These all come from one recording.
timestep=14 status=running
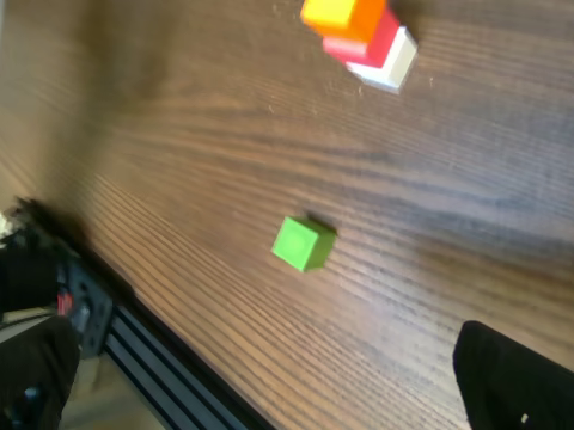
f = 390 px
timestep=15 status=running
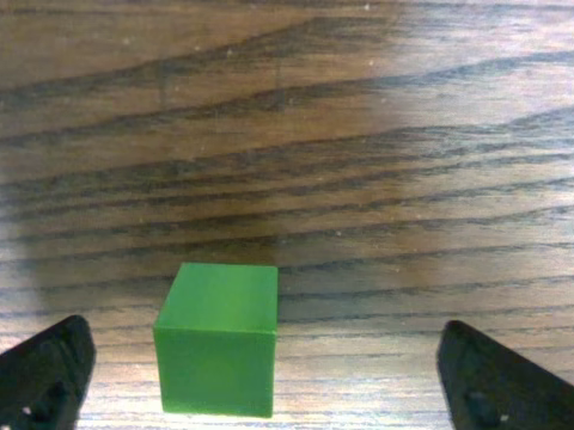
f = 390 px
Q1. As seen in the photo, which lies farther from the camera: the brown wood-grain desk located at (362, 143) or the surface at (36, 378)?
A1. the brown wood-grain desk located at (362, 143)

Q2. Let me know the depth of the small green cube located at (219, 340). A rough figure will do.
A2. approximately 0.08 metres

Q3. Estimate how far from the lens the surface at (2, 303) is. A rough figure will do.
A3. approximately 0.11 metres

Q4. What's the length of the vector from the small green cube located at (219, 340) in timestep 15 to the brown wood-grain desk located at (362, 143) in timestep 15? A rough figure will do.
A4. approximately 0.05 metres

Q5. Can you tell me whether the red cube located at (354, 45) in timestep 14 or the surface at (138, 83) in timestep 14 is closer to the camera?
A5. the red cube located at (354, 45) in timestep 14

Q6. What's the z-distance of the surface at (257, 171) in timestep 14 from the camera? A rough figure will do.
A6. approximately 0.29 metres

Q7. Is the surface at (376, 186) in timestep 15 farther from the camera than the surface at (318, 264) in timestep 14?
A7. nope

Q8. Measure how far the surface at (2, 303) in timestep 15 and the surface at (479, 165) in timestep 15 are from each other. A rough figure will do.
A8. approximately 0.13 metres

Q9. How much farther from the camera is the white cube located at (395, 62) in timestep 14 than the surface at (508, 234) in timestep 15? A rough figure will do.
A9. 0.12 metres

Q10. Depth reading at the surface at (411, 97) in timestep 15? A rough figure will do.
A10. approximately 0.09 metres

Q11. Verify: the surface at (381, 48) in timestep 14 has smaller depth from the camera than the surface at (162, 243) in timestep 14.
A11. yep

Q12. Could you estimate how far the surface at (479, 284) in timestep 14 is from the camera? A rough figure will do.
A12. approximately 0.21 metres

